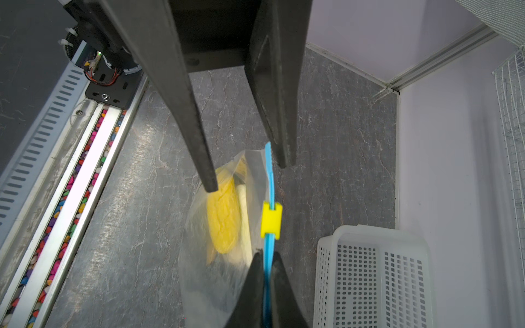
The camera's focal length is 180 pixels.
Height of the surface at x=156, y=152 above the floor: 0.0 inches
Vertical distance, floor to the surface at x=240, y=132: 0.0 inches
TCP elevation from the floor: 12.4 inches
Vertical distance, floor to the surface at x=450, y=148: 4.6 inches
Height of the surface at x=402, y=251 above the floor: 2.3 inches
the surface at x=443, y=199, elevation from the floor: 3.8 inches
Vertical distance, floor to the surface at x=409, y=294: 2.5 inches
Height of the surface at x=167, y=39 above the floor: 13.7 inches
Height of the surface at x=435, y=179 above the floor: 3.2 inches
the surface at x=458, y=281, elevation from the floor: 4.4 inches
